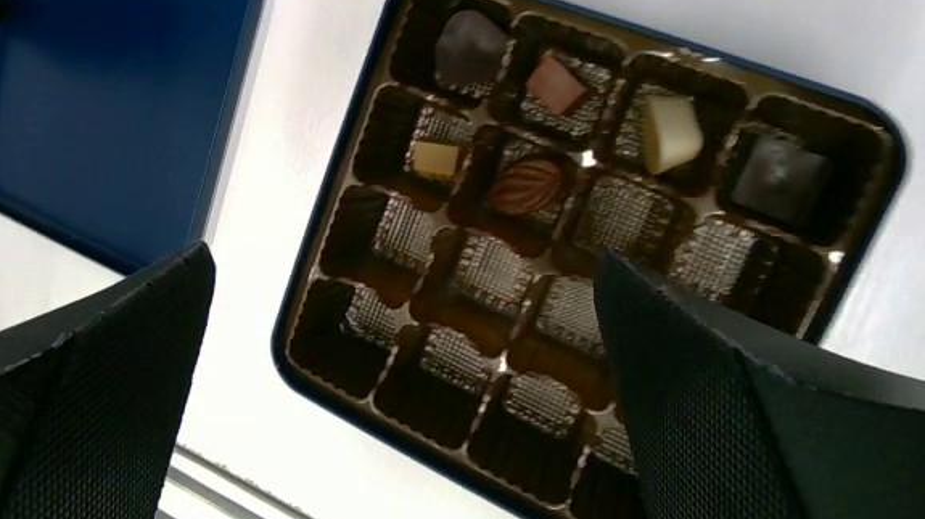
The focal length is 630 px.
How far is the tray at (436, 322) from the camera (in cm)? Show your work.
True size: about 18.2 cm
Edges: (497, 501), (664, 35)
Apparent size = sqrt((664 - 497)^2 + (501 - 35)^2) = 495 px
Depth = focal length * true size / apparent size = 630 * 18.2 / 495 = 23.2 cm
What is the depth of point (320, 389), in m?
0.264
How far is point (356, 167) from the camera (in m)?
0.257
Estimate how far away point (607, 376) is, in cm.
25.1
